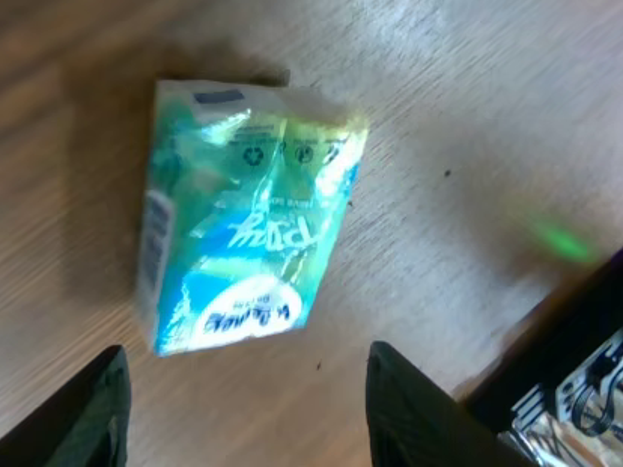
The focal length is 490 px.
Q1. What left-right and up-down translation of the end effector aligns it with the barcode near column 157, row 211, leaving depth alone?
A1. 23 mm left and 13 mm up

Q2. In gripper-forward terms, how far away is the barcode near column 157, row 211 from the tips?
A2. 41 mm

